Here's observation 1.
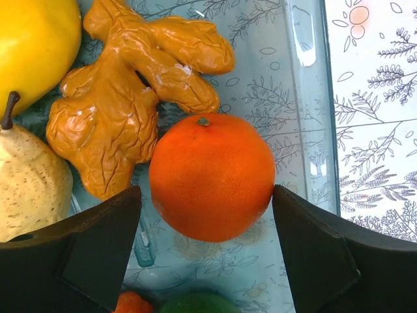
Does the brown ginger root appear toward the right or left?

Left.

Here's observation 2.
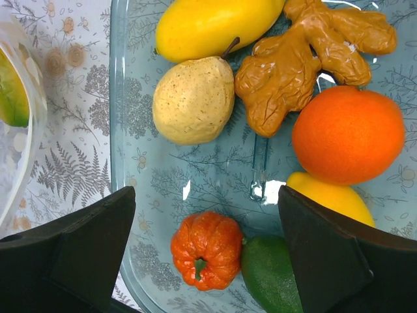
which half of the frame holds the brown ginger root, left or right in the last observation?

Right.

